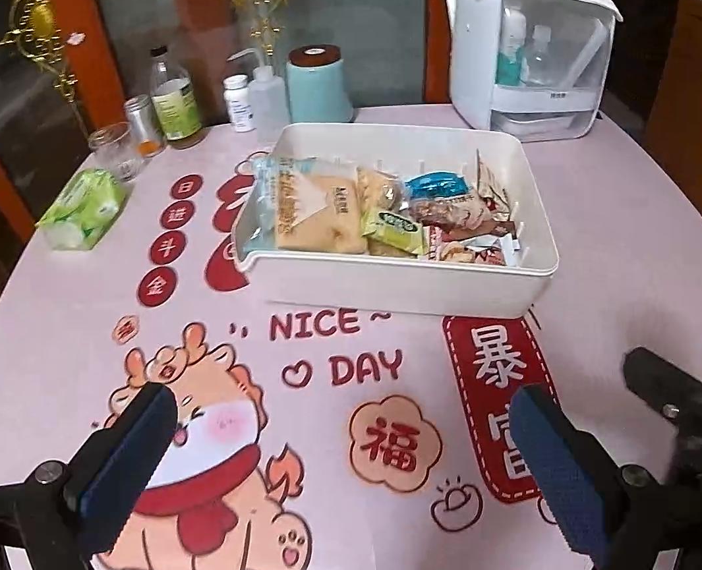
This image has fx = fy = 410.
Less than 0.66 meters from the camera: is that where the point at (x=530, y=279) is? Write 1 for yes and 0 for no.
1
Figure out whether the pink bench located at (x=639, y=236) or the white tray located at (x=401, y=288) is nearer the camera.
white tray
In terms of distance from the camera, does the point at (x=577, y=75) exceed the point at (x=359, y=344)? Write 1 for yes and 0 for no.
1
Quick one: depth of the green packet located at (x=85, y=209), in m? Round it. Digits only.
0.50
